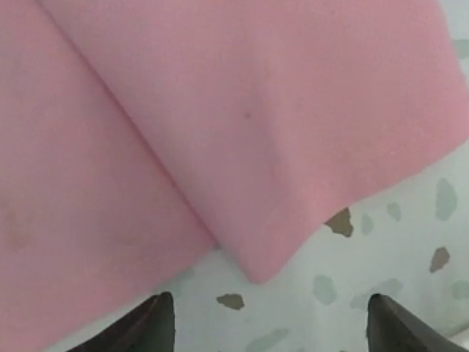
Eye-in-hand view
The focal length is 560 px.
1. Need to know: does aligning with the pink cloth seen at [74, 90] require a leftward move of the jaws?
yes
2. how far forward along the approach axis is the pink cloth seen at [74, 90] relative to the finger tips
4.7 cm
